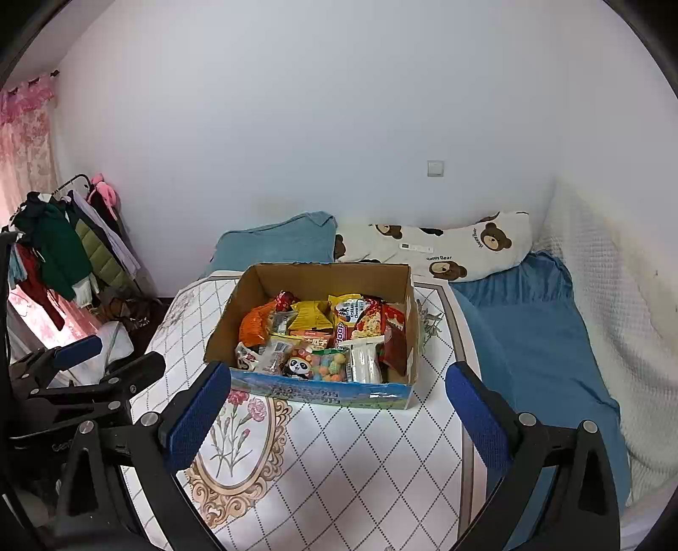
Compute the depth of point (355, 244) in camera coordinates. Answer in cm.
121.0 cm
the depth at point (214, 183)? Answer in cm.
123.6 cm
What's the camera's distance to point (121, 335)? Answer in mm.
1460 mm
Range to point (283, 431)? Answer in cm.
38.1 cm
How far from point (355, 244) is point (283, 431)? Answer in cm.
94.9 cm
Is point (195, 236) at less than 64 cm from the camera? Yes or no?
no
